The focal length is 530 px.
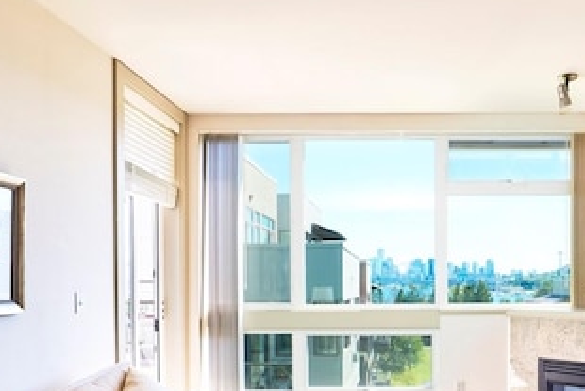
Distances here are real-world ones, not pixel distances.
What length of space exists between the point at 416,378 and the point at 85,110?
9.94 feet

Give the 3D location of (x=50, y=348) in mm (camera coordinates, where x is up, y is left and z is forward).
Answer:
(-781, 1172, 2842)

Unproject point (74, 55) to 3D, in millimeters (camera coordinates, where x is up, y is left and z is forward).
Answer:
(705, 1102, 3254)

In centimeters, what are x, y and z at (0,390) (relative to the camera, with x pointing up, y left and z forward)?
(-86, 123, 249)

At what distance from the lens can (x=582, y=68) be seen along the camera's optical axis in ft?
10.6

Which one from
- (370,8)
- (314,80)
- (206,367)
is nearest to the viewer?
(370,8)

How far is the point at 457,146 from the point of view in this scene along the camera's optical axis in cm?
442

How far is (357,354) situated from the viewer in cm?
434

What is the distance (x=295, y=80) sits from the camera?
3731 millimetres

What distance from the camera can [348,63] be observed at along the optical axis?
338 cm

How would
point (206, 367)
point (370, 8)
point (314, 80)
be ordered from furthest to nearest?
point (206, 367) > point (314, 80) > point (370, 8)

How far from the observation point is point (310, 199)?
4.60 meters

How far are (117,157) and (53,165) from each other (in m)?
0.60

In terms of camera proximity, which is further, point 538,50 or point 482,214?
point 482,214

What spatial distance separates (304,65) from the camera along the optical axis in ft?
11.3

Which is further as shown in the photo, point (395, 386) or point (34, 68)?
point (395, 386)

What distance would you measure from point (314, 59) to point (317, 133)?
1.22 m

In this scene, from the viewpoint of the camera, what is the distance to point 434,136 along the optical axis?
4.43 metres

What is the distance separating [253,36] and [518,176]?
8.12 feet

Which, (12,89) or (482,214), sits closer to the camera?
(12,89)

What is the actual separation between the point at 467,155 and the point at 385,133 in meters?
0.72

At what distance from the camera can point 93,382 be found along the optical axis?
2.79 meters

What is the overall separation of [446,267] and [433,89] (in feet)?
4.80
